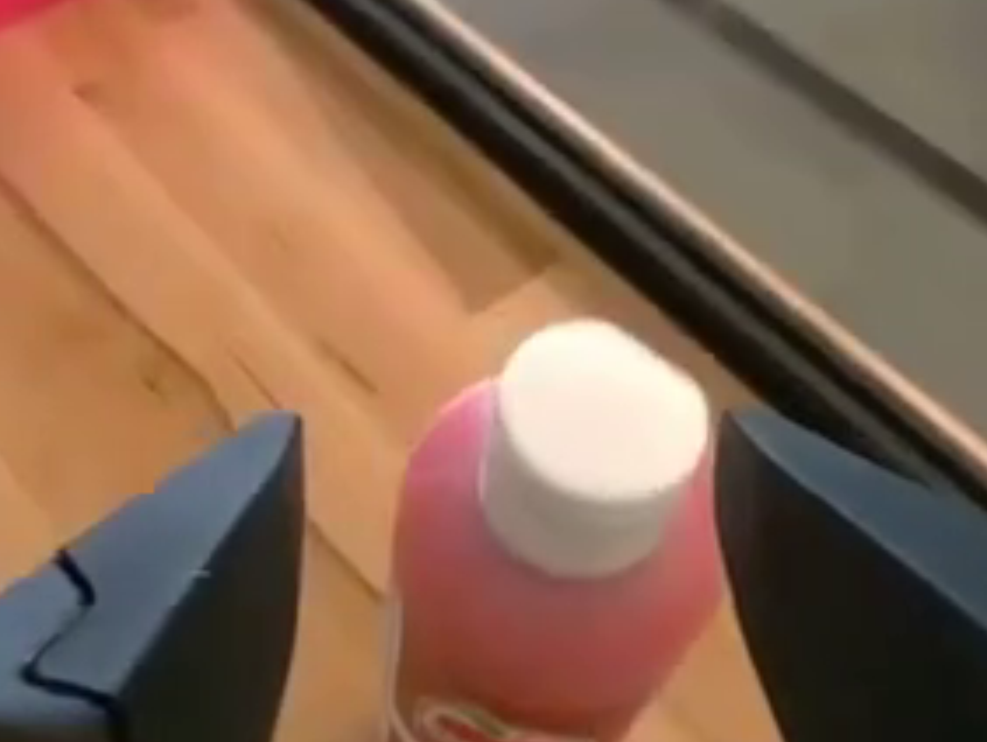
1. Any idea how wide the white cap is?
About 2.5 cm
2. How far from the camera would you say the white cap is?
About 14.3 cm
